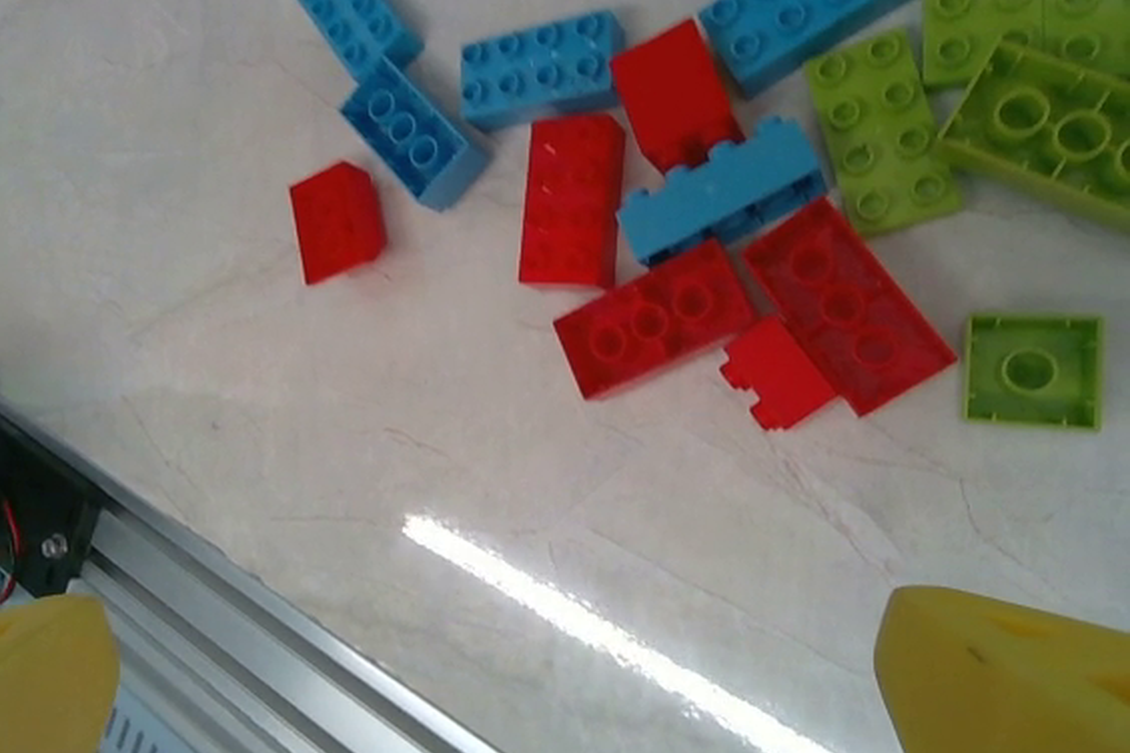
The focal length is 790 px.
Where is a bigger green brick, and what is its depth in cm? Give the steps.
Location: (1038, 123)
Endpoints: (1030, 192), (1075, 65)
Size in the image = sqrt((1075 - 1030)^2 + (192 - 65)^2) = 135 px
True size: about 3.5 cm
Distance from the camera = focal length * true size / size in the image = 790 * 3.5 / 135 = 20.5 cm
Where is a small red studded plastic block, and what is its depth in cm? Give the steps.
Location: (860, 331)
Endpoints: (776, 226), (908, 387)
Size in the image = sqrt((908 - 776)^2 + (387 - 226)^2) = 208 px
True size: about 6.3 cm
Distance from the camera = focal length * true size / size in the image = 790 * 6.3 / 208 = 23.9 cm
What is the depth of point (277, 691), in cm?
35.4
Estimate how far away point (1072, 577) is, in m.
0.225
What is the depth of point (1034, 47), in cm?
23.4
